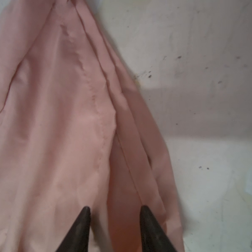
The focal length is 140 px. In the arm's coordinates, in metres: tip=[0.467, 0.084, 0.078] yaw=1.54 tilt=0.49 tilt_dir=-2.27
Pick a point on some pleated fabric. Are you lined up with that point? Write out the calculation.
Pleated fabric: pixel (48, 130)
Where the gripper would land: (136, 172)
Offset right in the image ≈ -0.074 m
Offset up in the image ≈ 0.045 m
Image right, in the arm's axes = (cos(yaw), sin(yaw)) = (cos(1.54), sin(1.54)) = (0.031, 1.000)
Image up, in the arm's axes = (-sin(yaw), cos(yaw)) = (-1.000, 0.031)
Move = offset right · image right + offset up · image up = -0.074 · (0.031, 1.000) + 0.045 · (-1.000, 0.031) = (-0.047, -0.073) m
Target = tip + move = (0.467, 0.084) + (-0.047, -0.073) = (0.420, 0.011) m
Distance to move = √((-0.047)² + (-0.073)²) = 0.087 m
Lined up (within 0.02 m)? 0.087 ≥ 0.02, so no
